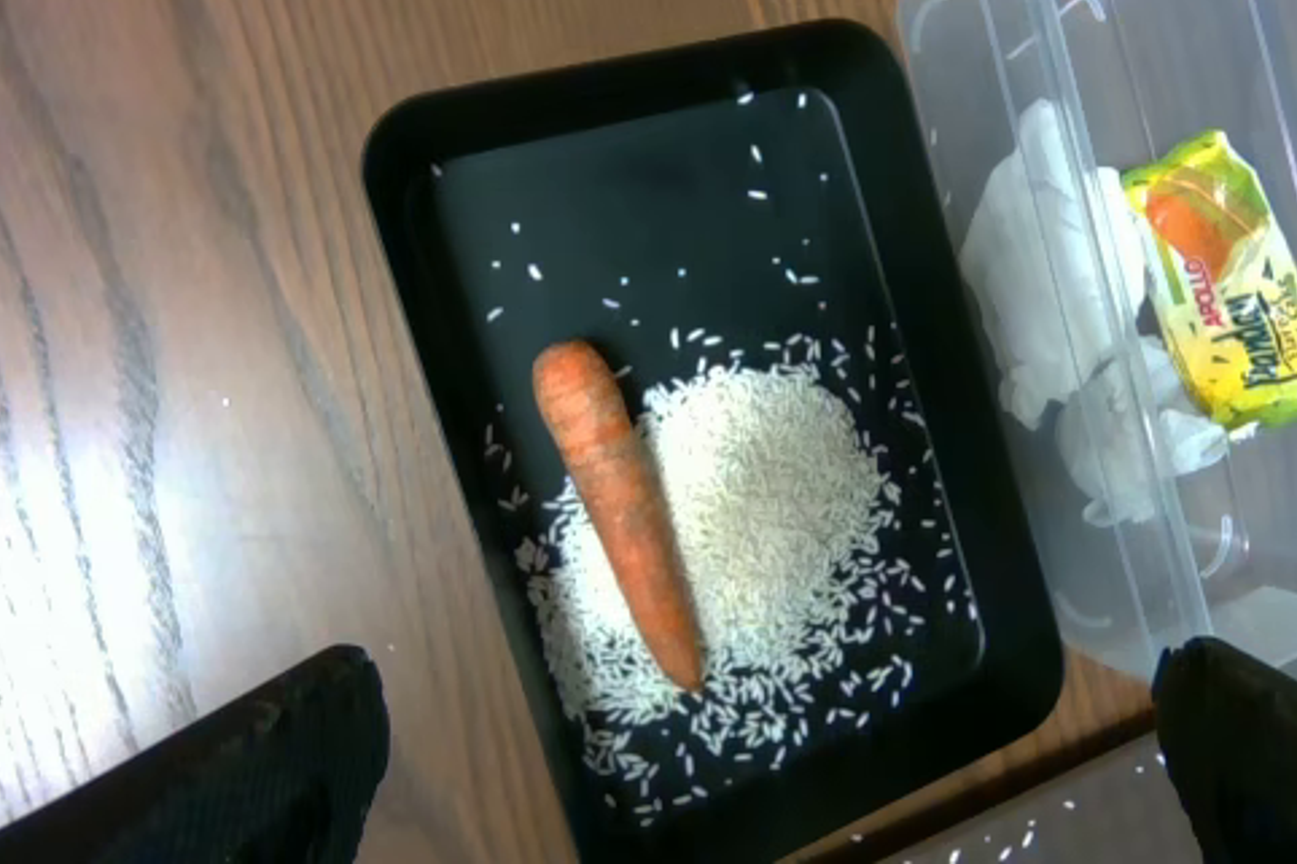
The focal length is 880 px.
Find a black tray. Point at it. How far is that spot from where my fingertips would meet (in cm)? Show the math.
Where the fingertips would meet: at (756, 690), depth ≈ 9.5 cm
Black tray: at (593, 152), depth ≈ 31.8 cm
Forward = object depth - fingertip depth = 31.8 - 9.5 = 22.3 cm
Right of the fingertips ≈ -6.2 cm
Down from the fingertips ≈ -11.7 cm
Total distance = sqrt(forward^2 + right^2 + down^2) = sqrt(22.3^2 + (-6.2)^2 + (-11.7)^2) = 25.9 cm
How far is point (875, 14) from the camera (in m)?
0.360
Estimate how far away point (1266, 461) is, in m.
0.384
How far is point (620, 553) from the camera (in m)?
0.298
